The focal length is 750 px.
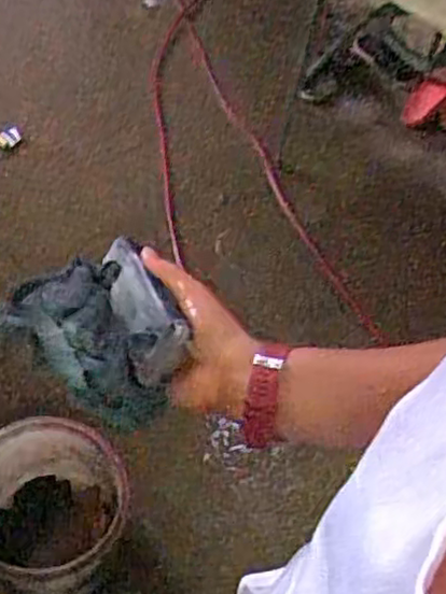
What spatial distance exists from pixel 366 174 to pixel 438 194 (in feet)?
0.718

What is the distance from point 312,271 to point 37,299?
1701mm

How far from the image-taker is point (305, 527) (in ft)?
4.998

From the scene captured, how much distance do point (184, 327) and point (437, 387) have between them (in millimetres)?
241

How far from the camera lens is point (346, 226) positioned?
7.523 feet

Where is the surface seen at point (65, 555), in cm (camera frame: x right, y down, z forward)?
(-31.6, 52.1, 145.7)

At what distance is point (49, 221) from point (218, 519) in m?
1.167

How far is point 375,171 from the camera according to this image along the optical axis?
2273 millimetres

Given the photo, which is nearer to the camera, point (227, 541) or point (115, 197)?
point (227, 541)

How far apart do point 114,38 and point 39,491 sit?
1415 millimetres

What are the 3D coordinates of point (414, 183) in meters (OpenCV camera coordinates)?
(0.548, -0.326, 2.278)

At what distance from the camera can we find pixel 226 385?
0.574 m

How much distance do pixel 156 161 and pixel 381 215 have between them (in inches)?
27.17

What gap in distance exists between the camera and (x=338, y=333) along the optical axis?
7.633ft

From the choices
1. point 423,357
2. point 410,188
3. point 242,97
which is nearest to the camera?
point 423,357

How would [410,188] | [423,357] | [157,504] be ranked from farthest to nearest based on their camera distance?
[410,188], [157,504], [423,357]

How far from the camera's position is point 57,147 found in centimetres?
220.6

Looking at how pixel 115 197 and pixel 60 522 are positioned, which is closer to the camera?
pixel 60 522

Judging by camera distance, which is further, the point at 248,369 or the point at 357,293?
the point at 357,293

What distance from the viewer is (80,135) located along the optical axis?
2.156 meters

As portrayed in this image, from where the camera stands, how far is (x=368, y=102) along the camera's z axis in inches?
86.55

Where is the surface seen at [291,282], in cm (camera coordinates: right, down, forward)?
(19.5, -3.9, 223.3)

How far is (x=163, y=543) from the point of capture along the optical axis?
4.659ft
